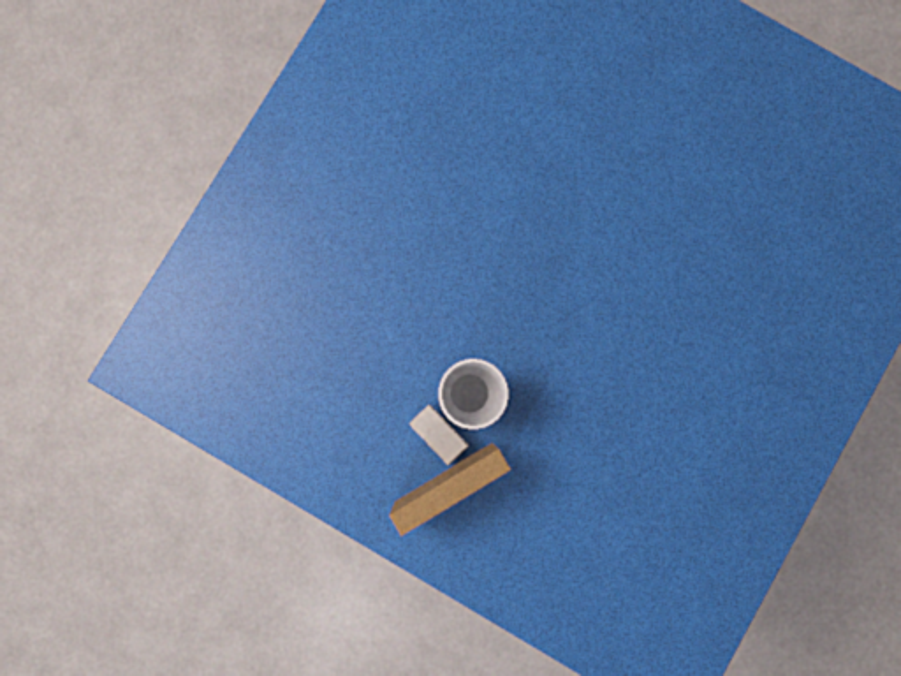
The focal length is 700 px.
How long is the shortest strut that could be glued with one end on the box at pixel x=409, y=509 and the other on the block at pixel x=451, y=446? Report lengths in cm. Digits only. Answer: 0.8
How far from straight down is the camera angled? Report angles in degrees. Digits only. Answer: 4
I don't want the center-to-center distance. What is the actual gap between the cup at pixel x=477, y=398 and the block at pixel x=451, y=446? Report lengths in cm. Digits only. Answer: 1.4
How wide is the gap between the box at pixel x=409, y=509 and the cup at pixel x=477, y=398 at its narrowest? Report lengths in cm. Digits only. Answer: 2.9
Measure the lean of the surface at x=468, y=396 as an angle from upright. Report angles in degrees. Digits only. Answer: 90
